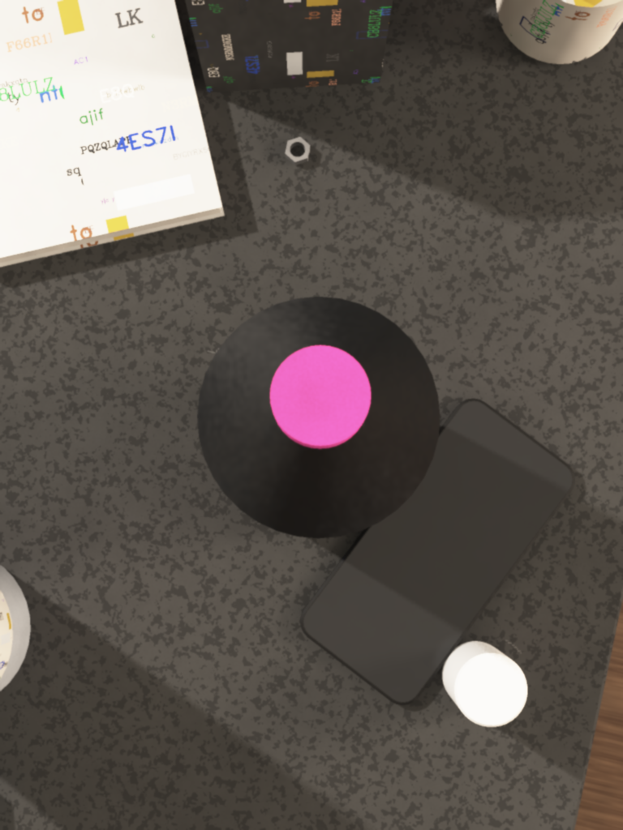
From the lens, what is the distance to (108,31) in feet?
2.196

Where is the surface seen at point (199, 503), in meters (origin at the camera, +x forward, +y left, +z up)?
(0.668, 0.062, -0.049)

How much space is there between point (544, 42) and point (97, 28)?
0.245m

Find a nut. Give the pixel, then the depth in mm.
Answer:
[294,143], 680 mm

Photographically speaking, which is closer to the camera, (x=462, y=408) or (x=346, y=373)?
(x=346, y=373)

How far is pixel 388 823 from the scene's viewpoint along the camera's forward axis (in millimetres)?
654

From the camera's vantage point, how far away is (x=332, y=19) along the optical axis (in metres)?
0.594

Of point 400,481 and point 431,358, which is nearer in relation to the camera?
point 400,481

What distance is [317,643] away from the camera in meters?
0.654

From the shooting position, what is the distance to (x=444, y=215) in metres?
0.681

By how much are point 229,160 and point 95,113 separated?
0.255 ft

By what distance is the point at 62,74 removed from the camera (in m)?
0.667

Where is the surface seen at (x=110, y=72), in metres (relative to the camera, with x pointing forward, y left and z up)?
(0.667, 0.111, 0.189)

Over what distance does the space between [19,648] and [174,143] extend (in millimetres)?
285

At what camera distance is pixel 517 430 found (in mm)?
663

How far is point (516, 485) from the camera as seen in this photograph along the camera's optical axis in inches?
26.00

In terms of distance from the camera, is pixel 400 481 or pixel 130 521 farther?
pixel 130 521
